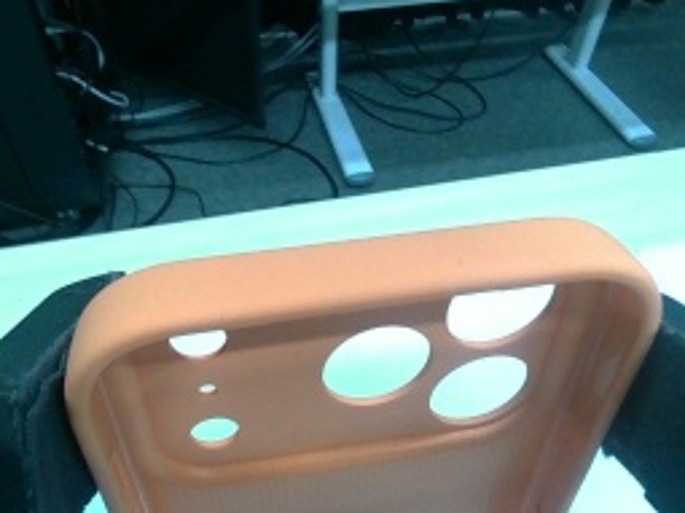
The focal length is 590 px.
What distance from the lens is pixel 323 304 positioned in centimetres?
6.3

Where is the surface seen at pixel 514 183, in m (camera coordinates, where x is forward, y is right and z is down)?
(0.391, 0.111, -0.047)

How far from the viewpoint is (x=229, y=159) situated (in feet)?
4.761

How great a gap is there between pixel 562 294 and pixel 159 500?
0.065m

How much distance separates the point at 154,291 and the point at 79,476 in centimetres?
3.0

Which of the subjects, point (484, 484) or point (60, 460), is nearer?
point (60, 460)

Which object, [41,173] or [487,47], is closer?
[41,173]

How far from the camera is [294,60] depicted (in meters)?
1.743

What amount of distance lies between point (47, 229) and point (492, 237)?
1.335 m

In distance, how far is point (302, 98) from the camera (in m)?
1.644

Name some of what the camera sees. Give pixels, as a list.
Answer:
- orange phone case (363,404)

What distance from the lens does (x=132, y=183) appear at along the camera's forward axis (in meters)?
1.385

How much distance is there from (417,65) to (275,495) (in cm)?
181.9

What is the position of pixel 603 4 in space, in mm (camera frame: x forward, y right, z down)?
(1609, 687, -669)

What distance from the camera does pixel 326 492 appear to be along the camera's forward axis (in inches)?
3.58

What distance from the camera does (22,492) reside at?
63 mm

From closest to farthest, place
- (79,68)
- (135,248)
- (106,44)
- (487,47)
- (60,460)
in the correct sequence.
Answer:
(60,460), (135,248), (79,68), (106,44), (487,47)

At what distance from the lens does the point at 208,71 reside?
4.352ft
